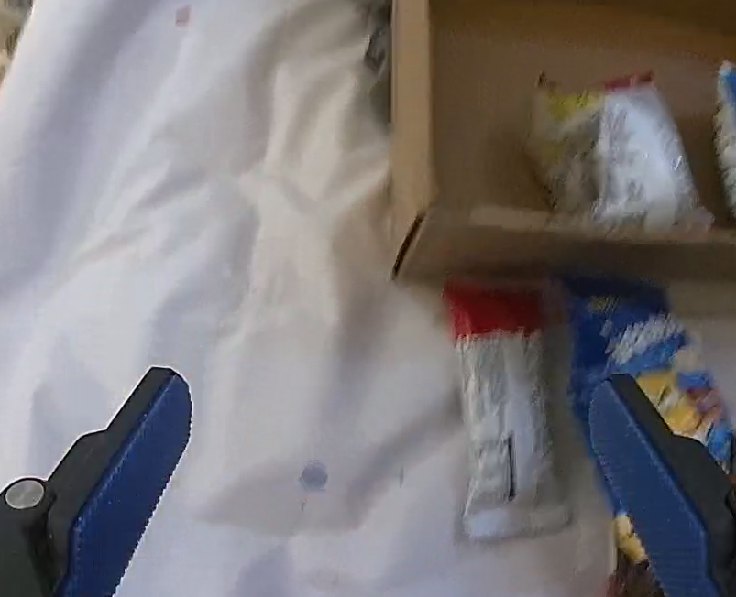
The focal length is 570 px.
The nearer to the camera, of the surface at <238, 423> and the surface at <87, 200>, is the surface at <238, 423>.
The surface at <725, 270> sits 9 inches from the camera.
Relative to the camera, the surface at <454, 522> sits at a depth of 8 inches.
